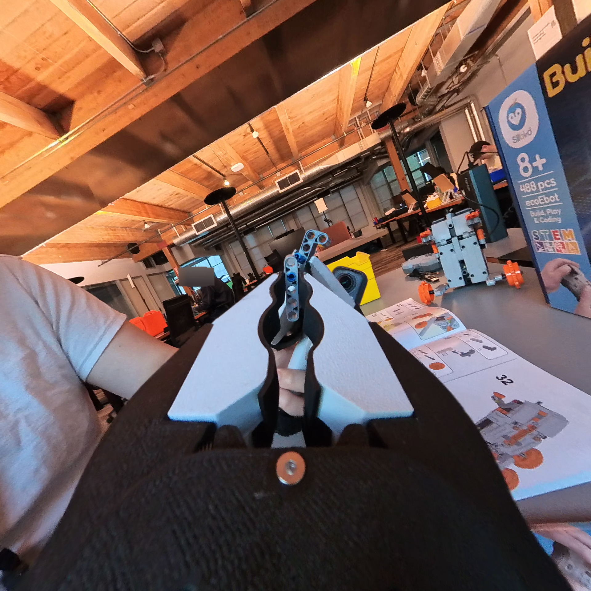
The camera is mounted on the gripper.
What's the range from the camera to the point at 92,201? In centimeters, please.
Around 346.6 cm.
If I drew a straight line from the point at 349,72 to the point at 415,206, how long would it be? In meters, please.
Around 2.313 m.
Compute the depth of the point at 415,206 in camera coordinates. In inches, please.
Around 163.6 in.
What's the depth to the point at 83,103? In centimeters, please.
Around 276.3 cm.
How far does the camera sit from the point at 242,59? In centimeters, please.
Around 258.9 cm.
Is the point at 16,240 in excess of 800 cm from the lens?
No.
